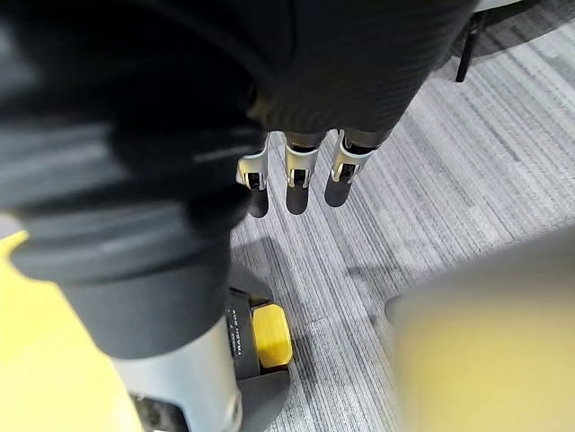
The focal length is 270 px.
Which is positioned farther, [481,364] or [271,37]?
[481,364]

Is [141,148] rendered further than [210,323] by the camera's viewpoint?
No

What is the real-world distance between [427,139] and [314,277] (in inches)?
15.79

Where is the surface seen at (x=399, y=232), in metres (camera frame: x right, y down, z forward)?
(0.252, 0.011, 0.579)

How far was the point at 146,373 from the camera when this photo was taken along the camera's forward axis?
5.7cm

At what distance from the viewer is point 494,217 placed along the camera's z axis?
530 mm

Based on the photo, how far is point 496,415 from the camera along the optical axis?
0.390 ft

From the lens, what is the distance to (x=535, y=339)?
0.115 metres

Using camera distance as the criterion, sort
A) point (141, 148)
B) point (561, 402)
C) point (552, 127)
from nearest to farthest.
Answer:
point (141, 148)
point (561, 402)
point (552, 127)

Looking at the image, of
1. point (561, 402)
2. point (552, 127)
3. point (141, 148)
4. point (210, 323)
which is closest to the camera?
point (141, 148)

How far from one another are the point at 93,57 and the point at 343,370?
60.2cm

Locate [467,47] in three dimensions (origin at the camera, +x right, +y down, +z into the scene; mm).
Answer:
(416, -399, 603)

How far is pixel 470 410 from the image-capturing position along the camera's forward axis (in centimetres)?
12.6

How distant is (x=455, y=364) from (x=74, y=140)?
0.170 m

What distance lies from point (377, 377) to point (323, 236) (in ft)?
0.973

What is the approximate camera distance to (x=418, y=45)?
0.057m

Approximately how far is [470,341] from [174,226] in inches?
5.83

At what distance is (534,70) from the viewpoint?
0.585 meters

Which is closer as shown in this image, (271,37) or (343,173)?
(271,37)

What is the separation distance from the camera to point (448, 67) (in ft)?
2.139

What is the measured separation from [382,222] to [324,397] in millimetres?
371

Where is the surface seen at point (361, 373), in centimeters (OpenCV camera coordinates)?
(15.6, 27.8, 52.4)

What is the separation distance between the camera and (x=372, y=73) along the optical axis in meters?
0.063
